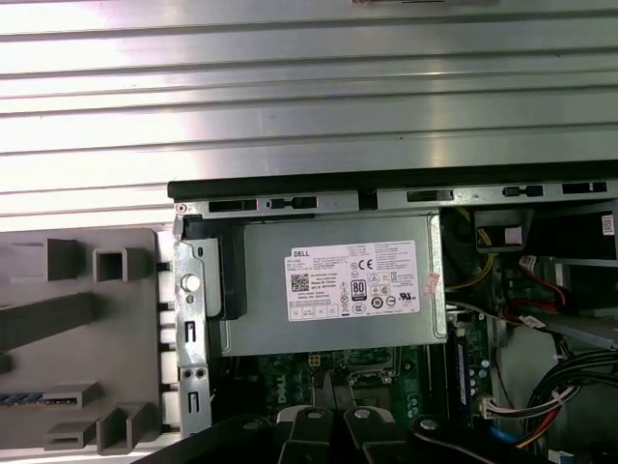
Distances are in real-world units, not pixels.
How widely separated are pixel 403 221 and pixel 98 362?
0.325 meters

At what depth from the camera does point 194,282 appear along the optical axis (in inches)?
8.25

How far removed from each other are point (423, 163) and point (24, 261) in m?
0.407

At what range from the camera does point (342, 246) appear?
224 mm

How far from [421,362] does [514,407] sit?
104mm

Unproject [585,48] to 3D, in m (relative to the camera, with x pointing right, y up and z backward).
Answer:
(0.289, 0.197, -0.396)

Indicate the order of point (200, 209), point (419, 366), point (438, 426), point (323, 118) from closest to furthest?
point (438, 426) → point (200, 209) → point (419, 366) → point (323, 118)

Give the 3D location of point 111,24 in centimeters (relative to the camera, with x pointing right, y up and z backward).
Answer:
(-20.2, 21.6, -38.5)

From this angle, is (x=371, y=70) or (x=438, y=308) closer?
(x=438, y=308)

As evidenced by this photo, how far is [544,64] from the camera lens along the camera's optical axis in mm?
394

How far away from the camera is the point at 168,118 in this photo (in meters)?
0.384

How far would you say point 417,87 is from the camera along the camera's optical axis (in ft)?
1.283

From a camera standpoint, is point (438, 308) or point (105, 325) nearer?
point (438, 308)

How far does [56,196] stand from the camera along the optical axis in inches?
14.92

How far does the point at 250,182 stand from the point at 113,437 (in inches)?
11.09

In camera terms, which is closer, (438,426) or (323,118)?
(438,426)

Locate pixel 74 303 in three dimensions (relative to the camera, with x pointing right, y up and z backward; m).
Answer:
(-0.213, -0.060, -0.344)

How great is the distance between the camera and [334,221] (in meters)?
0.224

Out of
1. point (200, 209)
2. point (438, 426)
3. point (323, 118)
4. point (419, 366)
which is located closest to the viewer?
point (438, 426)

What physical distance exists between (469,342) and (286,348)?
22.0cm

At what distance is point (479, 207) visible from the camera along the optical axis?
0.729ft

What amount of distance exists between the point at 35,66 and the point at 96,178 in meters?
0.131

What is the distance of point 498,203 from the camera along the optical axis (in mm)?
218
